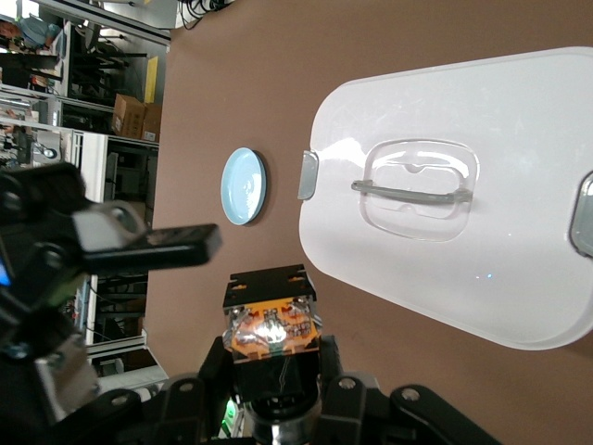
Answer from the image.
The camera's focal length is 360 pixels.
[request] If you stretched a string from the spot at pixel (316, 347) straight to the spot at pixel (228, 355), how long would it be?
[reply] 37 mm.
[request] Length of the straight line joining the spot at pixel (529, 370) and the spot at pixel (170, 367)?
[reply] 1153 mm.
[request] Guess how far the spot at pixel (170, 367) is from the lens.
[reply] 1249 mm.
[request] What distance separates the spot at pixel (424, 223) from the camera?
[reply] 349 mm.
